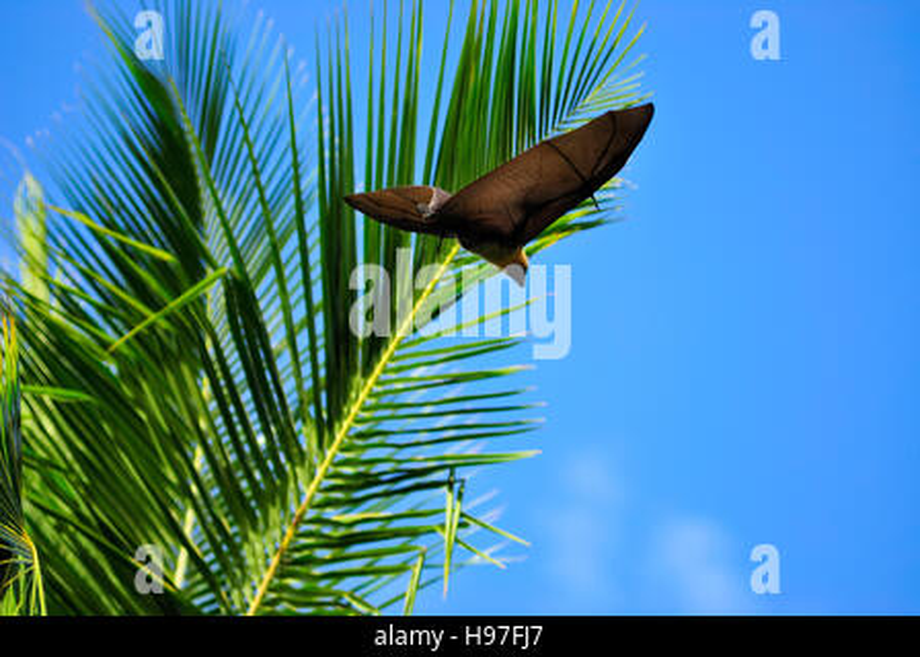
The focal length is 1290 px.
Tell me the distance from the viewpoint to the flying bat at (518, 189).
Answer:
That's 327.6 cm.
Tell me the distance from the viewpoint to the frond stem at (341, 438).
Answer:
That's 468.2 cm.
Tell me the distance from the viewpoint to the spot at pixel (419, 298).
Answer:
That's 471.9 cm.
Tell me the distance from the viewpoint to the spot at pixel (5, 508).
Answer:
That's 361.3 cm.
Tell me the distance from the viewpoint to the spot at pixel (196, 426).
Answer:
That's 446.7 cm.
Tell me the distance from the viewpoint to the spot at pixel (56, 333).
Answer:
That's 446.7 cm.
